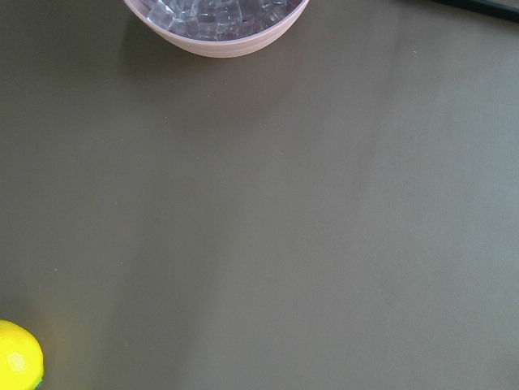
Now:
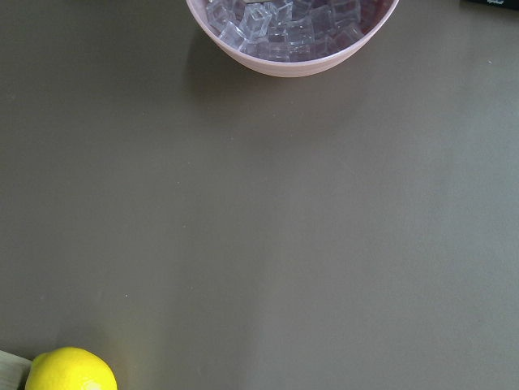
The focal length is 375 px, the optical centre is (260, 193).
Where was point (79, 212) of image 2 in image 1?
[10, 187]
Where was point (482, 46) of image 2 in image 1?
[408, 36]
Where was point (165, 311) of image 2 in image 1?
[95, 286]
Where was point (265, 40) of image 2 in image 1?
[195, 19]
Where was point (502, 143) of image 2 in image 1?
[422, 129]
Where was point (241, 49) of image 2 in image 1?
[170, 29]
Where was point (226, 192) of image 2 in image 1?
[158, 170]
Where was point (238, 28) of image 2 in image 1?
[167, 7]
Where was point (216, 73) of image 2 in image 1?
[152, 52]
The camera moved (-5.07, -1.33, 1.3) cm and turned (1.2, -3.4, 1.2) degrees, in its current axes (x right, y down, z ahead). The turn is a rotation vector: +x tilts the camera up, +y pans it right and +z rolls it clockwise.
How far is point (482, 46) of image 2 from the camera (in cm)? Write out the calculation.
Match in image 1: (408, 36)
Lens distortion: small
Corrected for the turn = (408, 36) rotated by (-1.2, 3.4, -1.2) degrees = (430, 38)
Disparity in x = 430 - 482 = -52 px
Pixels from centre = 430 - 260 = 170 px
Depth = (focal length * move right - pixels from centre * move ahead) / disparity = (375 * (-5.07) - 170 * 1.3) / (-52) = (-1901.25 - 221) / (-52) = -2122.25 / (-52) = 40.8 cm
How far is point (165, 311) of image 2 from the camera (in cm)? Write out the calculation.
Match in image 1: (95, 286)
Lens distortion: small
Corrected for the turn = (95, 286) rotated by (-1.2, 3.4, -1.2) degrees = (122, 295)
Disparity in x = 122 - 165 = -43 px
Pixels from centre = 122 - 260 = -138 px
Depth = (focal length * move right - pixels from centre * move ahead) / disparity = (375 * (-5.07) - (-138) * 1.3) / (-43) = (-1901.25 - (-179.4)) / (-43) = -1721.85 / (-43) = 40.0 cm
